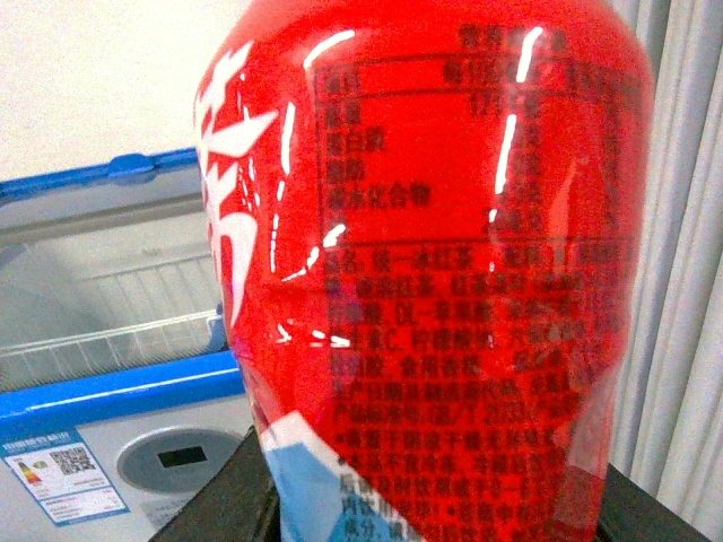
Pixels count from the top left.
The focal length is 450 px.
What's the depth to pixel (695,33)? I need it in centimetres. About 33.4cm.
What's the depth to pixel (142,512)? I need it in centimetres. The camera is 42.8cm from pixel (142,512).
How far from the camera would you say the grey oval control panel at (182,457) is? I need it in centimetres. Approximately 39.7cm.
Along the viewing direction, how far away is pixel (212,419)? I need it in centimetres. Estimated at 37.8cm.
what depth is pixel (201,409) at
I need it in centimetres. Its depth is about 37.3cm.
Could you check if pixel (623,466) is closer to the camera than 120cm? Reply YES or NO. YES
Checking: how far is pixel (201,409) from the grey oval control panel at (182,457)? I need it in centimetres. Around 6.2cm, point to point.
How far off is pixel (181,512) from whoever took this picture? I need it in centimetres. Roughly 6.1cm from the viewpoint.
